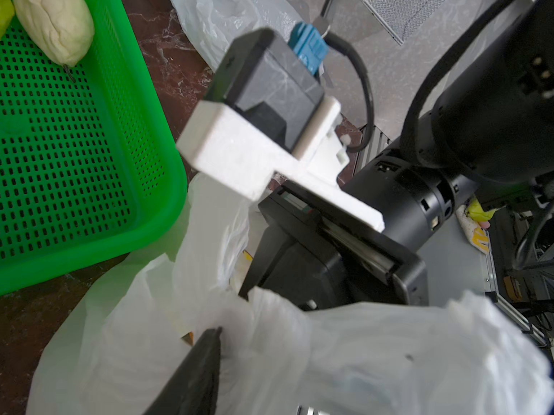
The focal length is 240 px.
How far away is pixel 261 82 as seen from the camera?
0.07m

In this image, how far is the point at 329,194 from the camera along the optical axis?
0.311 feet

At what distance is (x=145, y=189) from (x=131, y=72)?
12.8 centimetres

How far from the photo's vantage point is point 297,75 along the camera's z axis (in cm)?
7.6

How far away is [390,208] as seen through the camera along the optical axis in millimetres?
129

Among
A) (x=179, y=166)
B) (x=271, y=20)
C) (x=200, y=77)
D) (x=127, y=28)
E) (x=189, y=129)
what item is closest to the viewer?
(x=189, y=129)

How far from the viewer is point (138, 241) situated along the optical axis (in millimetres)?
216

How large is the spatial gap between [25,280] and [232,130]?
0.20 metres

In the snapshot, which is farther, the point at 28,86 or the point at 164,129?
the point at 28,86

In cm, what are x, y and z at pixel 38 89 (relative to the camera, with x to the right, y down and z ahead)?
(-29.5, -13.8, 29.3)

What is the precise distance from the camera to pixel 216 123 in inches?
2.72

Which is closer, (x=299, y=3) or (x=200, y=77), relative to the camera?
(x=200, y=77)

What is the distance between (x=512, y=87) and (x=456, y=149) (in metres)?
0.03

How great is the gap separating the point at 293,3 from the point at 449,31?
0.35 meters

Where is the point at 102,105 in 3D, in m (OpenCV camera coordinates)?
(-0.239, -0.131, 0.326)

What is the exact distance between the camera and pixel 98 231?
279mm

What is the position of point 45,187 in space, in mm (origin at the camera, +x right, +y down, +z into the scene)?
(-258, -21, 265)

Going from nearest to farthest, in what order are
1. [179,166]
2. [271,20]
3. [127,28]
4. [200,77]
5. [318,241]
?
[318,241] < [179,166] < [127,28] < [200,77] < [271,20]

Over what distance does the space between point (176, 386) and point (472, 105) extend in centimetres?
14.6

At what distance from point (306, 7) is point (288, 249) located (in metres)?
0.65

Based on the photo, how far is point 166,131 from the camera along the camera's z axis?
0.26 m

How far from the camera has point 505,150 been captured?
0.10m

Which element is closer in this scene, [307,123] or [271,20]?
[307,123]
